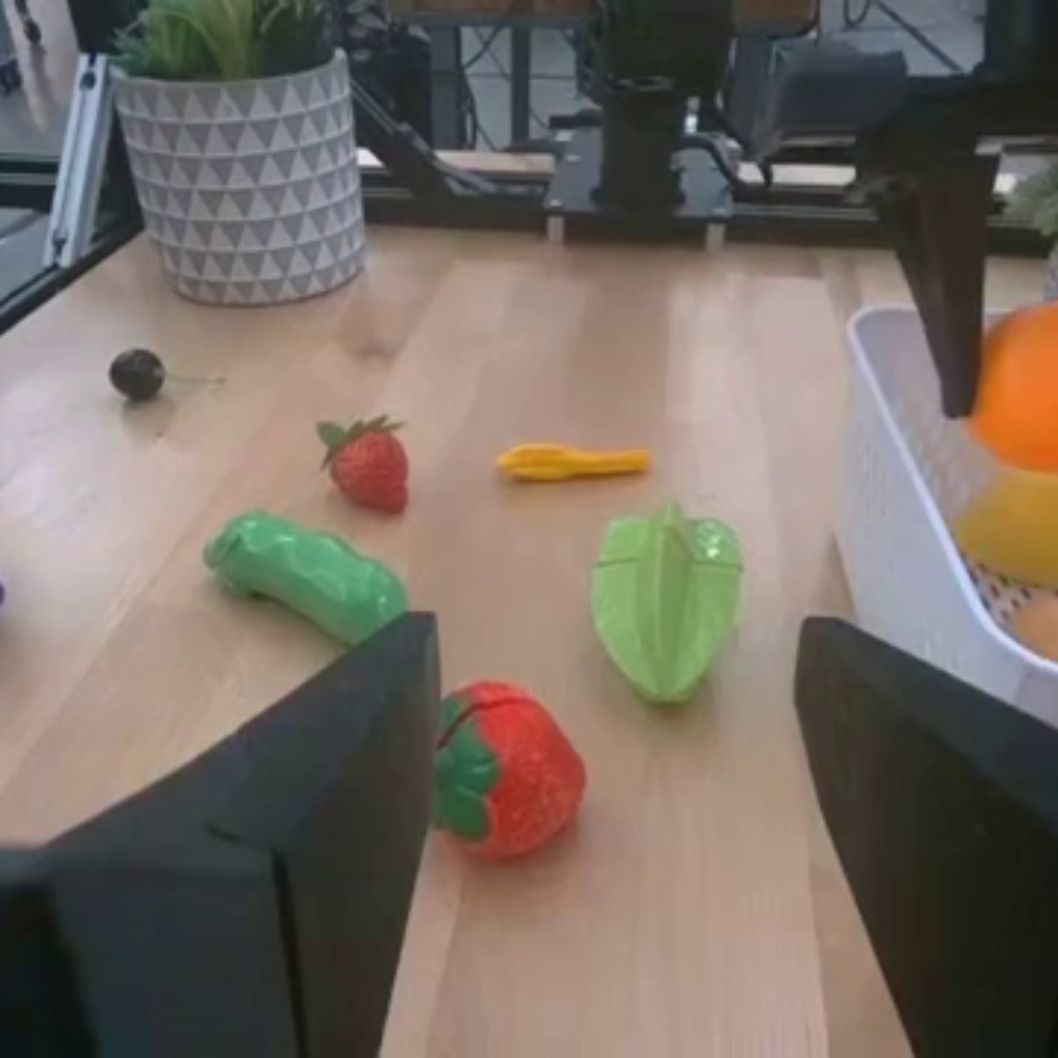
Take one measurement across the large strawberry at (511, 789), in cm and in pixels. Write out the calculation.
Physical size ≈ 4.4 cm
Edges: (511, 686), (511, 856)
Size in the image = 856 - 686 = 170 px
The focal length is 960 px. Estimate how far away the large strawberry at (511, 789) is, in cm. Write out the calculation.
Distance from the camera = focal length × physical size / size in the image = 960 × 4.4 / 170 = 24.8 cm
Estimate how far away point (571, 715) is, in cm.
30.9
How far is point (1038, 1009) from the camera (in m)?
0.068
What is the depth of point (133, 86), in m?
0.502
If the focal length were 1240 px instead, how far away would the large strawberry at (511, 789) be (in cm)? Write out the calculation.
Distance from the camera = focal length × physical size / size in the image = 1240 × 4.4 / 170 = 32.1 cm
